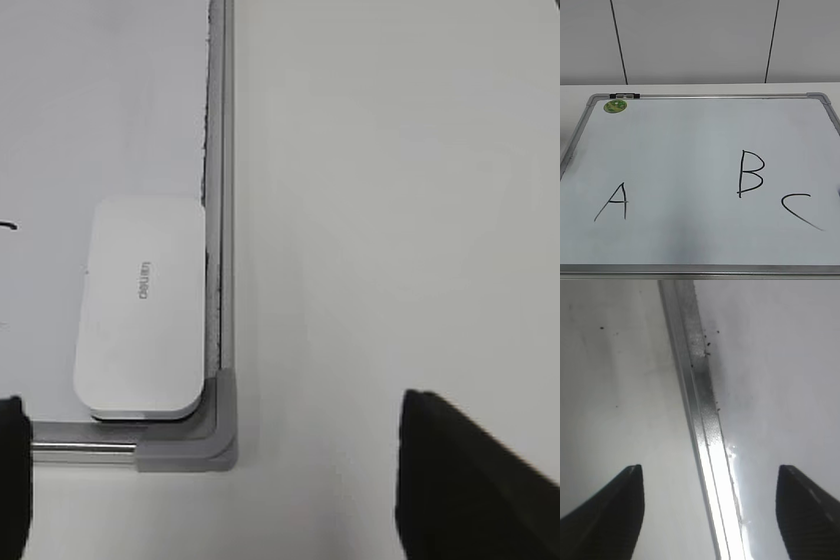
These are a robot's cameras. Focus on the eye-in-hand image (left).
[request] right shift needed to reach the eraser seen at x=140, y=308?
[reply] No
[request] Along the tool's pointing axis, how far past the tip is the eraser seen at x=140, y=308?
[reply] 219 millimetres
